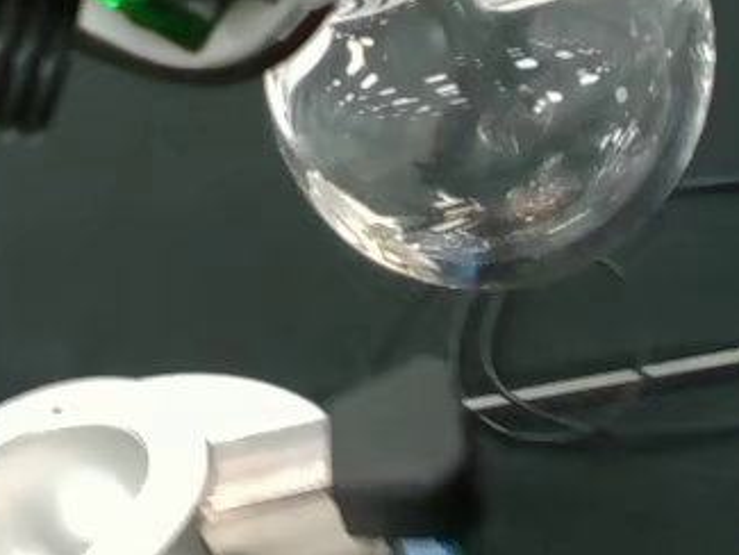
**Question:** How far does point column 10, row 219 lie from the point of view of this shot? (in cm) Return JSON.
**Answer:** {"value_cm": 66.3}

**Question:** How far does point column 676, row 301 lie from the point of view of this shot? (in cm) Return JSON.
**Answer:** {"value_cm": 47.9}

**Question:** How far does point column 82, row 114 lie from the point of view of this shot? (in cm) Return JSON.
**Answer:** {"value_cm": 73.6}

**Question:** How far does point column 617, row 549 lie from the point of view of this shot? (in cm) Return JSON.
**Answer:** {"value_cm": 38.9}

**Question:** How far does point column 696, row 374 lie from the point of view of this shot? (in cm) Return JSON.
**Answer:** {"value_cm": 44.4}

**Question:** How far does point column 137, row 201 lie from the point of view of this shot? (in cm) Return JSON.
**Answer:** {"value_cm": 64.5}

